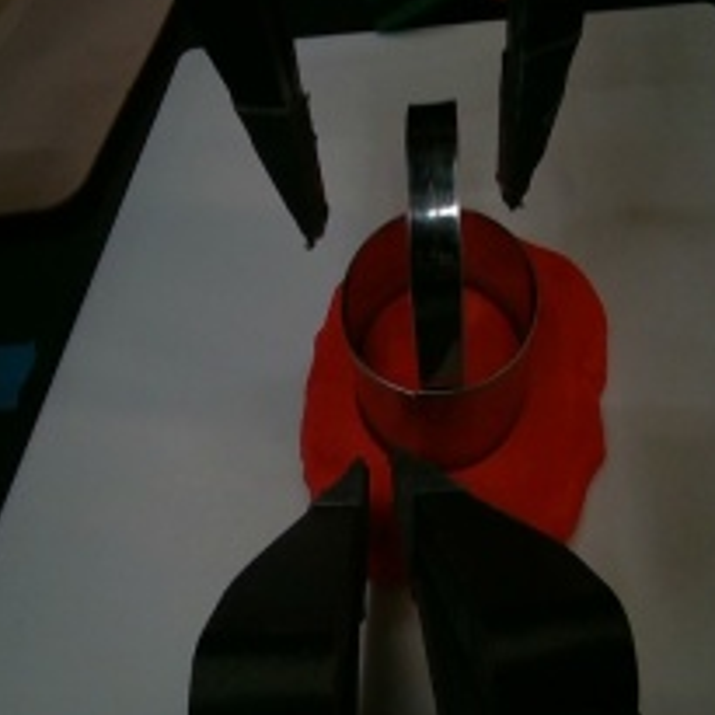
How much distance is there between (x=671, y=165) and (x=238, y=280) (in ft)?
0.613

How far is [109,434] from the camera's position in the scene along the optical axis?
210 mm

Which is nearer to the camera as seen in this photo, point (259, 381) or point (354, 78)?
point (259, 381)

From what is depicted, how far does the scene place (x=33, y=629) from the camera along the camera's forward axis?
7.00 inches

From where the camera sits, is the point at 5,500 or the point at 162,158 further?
the point at 162,158

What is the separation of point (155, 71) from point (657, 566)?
32.2cm

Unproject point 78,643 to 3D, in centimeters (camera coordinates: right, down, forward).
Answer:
(-8.9, 6.9, 17.3)

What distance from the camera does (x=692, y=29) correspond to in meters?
0.267

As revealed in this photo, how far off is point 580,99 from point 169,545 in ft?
0.755

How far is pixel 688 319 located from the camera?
0.193 metres

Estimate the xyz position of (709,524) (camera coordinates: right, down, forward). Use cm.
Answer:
(10.6, 3.8, 15.9)

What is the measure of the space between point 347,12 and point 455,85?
88mm

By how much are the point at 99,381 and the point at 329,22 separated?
203 mm

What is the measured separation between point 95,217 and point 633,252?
24.5 cm

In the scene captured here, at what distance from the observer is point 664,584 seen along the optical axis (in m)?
0.153

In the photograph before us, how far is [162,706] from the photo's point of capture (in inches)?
6.26

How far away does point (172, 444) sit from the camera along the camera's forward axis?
0.203 metres

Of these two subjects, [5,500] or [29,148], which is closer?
[5,500]

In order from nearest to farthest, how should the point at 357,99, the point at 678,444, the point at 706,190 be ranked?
the point at 678,444 < the point at 706,190 < the point at 357,99

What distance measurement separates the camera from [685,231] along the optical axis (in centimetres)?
21.2

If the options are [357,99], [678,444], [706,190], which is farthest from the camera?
[357,99]

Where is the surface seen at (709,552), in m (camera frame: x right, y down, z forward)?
(0.104, 0.043, 0.155)

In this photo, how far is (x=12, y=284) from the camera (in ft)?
0.856
